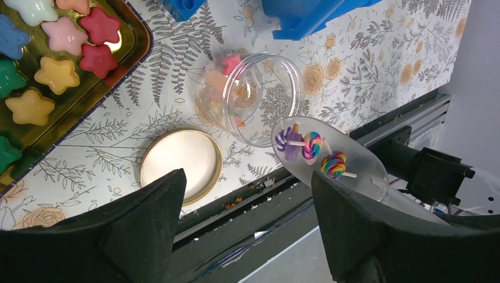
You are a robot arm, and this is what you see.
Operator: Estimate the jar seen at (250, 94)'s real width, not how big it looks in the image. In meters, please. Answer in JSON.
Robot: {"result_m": 0.089}
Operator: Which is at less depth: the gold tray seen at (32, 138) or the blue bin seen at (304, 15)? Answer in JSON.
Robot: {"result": "gold tray"}
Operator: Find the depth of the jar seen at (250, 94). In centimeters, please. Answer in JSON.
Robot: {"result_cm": 28.3}
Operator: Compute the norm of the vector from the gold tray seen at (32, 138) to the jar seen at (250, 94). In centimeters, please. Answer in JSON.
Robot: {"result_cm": 19.4}
